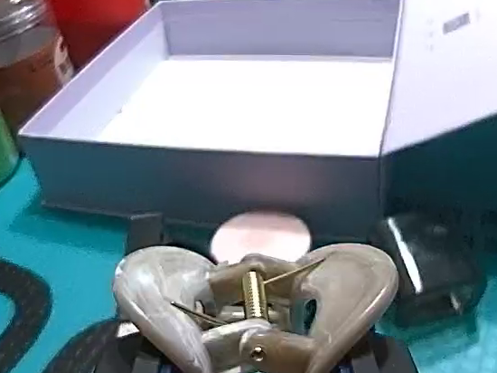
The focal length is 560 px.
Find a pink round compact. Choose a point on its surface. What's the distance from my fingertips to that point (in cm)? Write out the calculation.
Where the fingertips would meet: at (259, 296), depth ≈ 12.9 cm
Pink round compact: at (268, 234), depth ≈ 27.9 cm
Ahead = object depth − fingertip depth = 27.9 − 12.9 = 15.0 cm
Right of the fingertips ≈ 0.6 cm
Down from the fingertips ≈ 1.0 cm
Straight-line distance = √(ahead² + right² + down²) = √(15.0² + 0.6² + 1.0²) = 15.0 cm
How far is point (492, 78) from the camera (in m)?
0.25
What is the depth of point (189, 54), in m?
0.52
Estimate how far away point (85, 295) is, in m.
0.28
